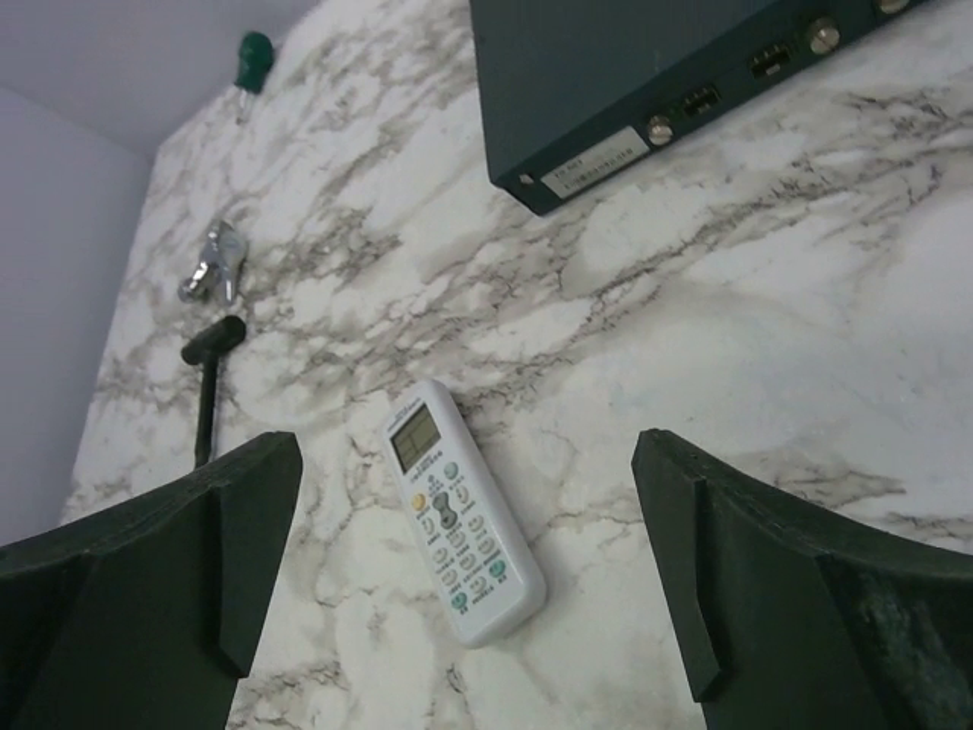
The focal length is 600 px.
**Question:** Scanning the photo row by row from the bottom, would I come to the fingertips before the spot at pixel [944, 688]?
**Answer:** no

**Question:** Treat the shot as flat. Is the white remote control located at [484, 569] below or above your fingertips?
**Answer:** below

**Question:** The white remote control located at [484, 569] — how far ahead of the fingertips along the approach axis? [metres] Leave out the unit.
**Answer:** 0.019

